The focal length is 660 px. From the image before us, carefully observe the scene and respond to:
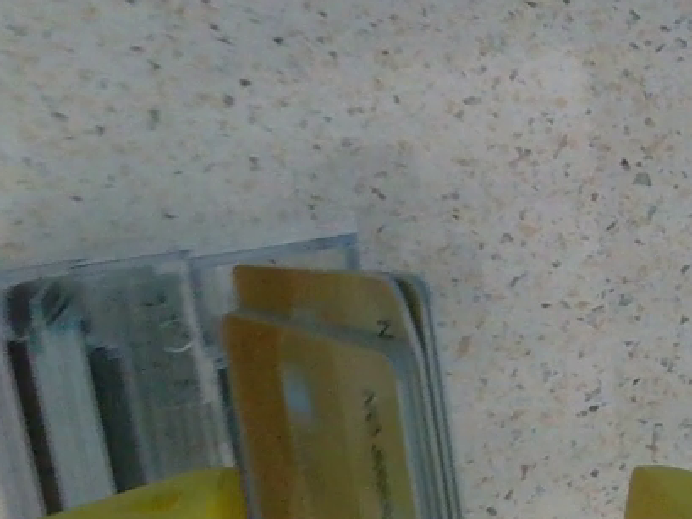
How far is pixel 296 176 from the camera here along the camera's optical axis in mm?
185

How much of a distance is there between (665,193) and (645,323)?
39 mm

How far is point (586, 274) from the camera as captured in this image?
18.6cm

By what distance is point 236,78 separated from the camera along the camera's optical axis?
0.182m

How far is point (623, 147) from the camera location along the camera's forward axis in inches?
7.16

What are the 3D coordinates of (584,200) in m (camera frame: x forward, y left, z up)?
(0.184, -0.069, 0.017)

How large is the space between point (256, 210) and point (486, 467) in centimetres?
10.1

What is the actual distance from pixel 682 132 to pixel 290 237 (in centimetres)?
11.7

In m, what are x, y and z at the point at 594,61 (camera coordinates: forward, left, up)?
(0.179, -0.070, 0.056)

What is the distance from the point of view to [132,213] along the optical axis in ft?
0.614

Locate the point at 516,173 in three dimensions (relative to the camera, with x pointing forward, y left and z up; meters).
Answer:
(0.184, -0.048, 0.024)

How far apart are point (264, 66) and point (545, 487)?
0.146 m

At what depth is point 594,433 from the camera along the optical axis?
19.2 centimetres

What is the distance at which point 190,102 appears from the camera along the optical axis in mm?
183

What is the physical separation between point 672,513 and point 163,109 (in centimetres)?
15.7

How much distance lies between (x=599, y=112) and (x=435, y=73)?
0.048m

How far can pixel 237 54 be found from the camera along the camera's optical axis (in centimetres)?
18.2

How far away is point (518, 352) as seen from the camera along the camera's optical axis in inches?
7.46
